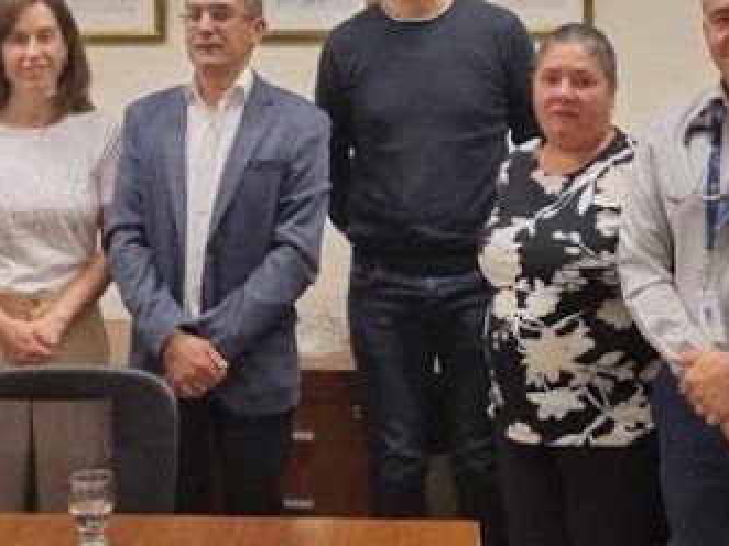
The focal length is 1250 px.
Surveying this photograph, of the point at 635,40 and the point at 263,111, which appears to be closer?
the point at 263,111

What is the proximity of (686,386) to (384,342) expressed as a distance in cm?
79

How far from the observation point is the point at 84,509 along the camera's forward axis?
1770 millimetres

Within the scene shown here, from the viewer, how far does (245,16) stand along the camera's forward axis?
2615mm

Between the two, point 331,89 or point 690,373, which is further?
point 331,89

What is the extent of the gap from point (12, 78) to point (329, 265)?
1468 mm

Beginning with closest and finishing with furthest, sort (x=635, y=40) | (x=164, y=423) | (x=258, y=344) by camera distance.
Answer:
(x=164, y=423) → (x=258, y=344) → (x=635, y=40)

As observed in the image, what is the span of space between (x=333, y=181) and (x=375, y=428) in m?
0.59

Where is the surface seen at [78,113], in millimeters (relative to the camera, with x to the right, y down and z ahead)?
(-630, -351, 2701)

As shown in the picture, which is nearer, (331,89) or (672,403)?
(672,403)

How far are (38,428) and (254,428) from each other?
18.0 inches

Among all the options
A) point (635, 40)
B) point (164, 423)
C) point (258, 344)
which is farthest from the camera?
point (635, 40)

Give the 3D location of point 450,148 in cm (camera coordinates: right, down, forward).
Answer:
(19, -28, 276)

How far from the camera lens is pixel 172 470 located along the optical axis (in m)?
2.12

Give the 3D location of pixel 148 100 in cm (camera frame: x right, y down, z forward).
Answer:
(-47, -38, 267)

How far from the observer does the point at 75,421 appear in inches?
92.1

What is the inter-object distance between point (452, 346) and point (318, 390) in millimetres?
600

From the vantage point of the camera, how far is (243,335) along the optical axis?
251cm

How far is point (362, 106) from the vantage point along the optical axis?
280 cm

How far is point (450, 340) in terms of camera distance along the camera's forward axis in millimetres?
2778

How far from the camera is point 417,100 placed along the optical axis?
275 cm

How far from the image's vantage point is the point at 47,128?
266cm

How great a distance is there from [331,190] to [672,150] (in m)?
0.92
